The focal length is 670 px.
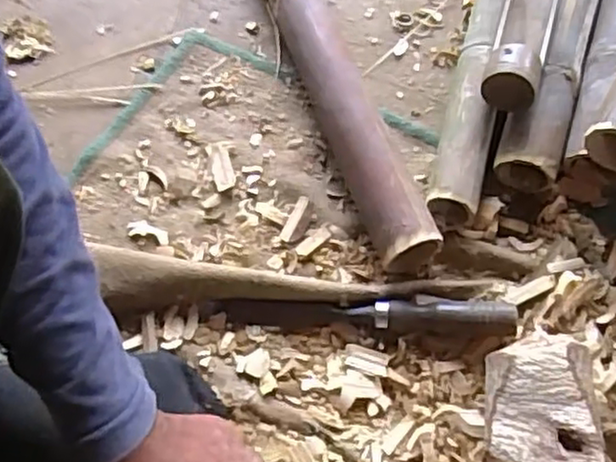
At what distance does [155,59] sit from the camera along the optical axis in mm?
678

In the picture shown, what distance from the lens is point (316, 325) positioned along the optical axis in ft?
1.823

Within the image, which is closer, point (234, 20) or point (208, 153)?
point (208, 153)

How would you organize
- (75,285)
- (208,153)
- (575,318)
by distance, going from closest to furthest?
1. (75,285)
2. (575,318)
3. (208,153)

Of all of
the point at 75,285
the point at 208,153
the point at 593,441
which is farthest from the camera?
the point at 208,153

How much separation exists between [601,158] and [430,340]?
0.662 ft

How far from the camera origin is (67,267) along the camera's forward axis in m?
0.377

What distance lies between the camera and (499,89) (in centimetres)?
56.4

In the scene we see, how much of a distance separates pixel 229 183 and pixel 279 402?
0.192 meters

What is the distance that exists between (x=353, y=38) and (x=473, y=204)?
9.32 inches

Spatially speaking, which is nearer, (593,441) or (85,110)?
(593,441)

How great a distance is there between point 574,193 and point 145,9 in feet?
1.572

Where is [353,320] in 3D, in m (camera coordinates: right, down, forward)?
(0.036, 0.067, 0.550)

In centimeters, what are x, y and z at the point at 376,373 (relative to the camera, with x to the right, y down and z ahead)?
(5.3, 10.5, 53.9)

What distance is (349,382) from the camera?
21.18 inches

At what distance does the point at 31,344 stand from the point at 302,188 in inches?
11.60

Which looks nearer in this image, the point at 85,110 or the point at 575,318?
the point at 575,318

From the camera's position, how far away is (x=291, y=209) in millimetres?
601

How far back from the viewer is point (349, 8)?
0.705m

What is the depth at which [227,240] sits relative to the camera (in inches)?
23.43

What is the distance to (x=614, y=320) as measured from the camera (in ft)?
1.773

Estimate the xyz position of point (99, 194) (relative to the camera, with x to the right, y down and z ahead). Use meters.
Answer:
(-0.189, -0.036, 0.616)

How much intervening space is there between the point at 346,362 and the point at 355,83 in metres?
0.237
